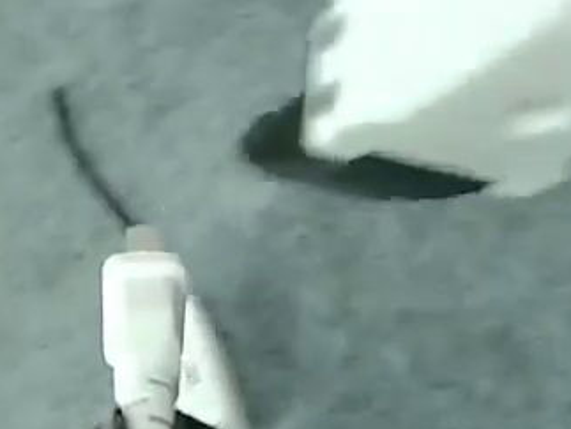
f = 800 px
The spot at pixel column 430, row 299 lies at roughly 0.233 m from the camera.
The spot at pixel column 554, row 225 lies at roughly 0.235 m from the camera.
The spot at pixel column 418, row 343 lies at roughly 0.229 m from the camera.
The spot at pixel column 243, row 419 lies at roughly 0.230 m from the camera.
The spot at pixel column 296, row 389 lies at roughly 0.230 m from the camera.
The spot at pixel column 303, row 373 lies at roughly 0.231 m from the camera.
